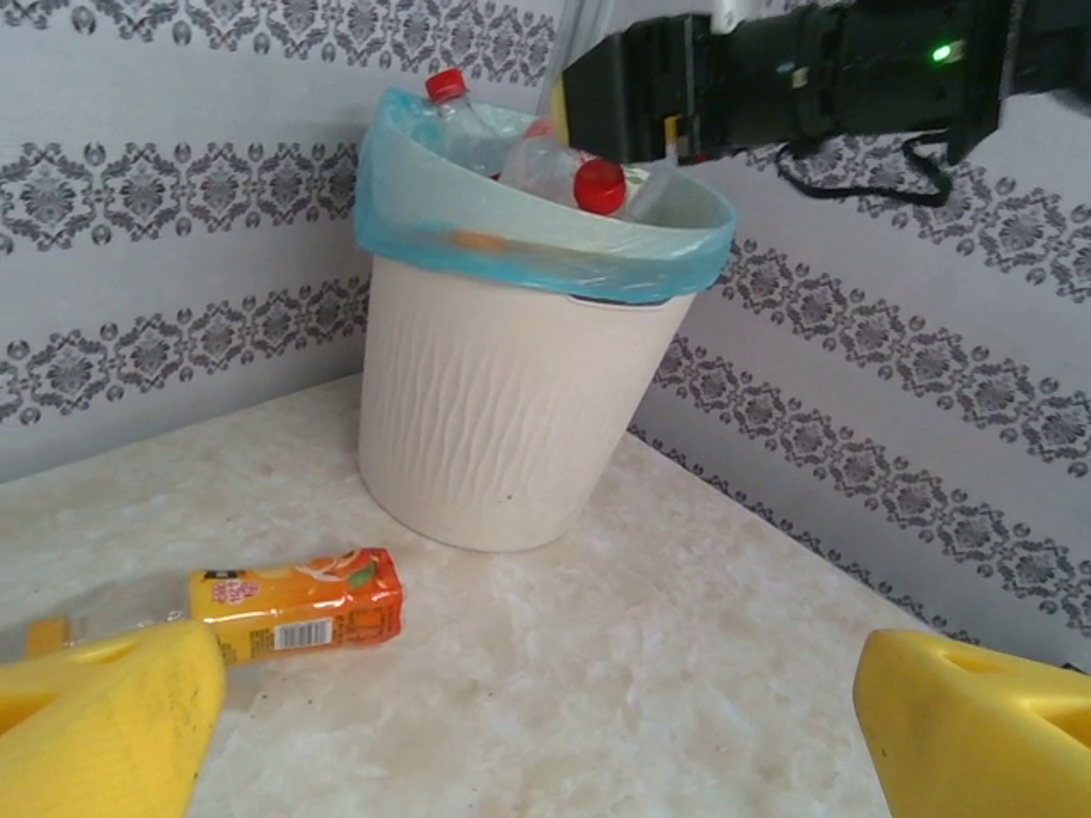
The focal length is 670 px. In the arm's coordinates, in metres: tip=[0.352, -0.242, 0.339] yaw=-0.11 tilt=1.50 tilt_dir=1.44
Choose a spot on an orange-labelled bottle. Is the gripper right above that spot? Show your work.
Orange-labelled bottle: at (300, 609)
Where the gripper would land: below the picture
Offset right in the picture ≈ -0.075 m
Offset up in the picture ≈ 0.222 m
Picture right, in the arm's axes = (cos(yaw), sin(yaw)) = (cos(-0.11), sin(-0.11)) = (0.994, -0.110)
Picture up, in the arm's axes = (-sin(yaw), cos(yaw)) = (0.110, 0.994)
Move = offset right × picture right + offset up × picture up = -0.075 × (0.994, -0.110) + 0.222 × (0.110, 0.994) = (-0.050, 0.229) m
Goal = tip + move = (0.352, -0.242) + (-0.050, 0.229) = (0.302, -0.013) m
Distance to move = √((-0.050)² + 0.229²) = 0.234 m
Lined up (within 0.02 m)? 0.234 ≥ 0.02, so no
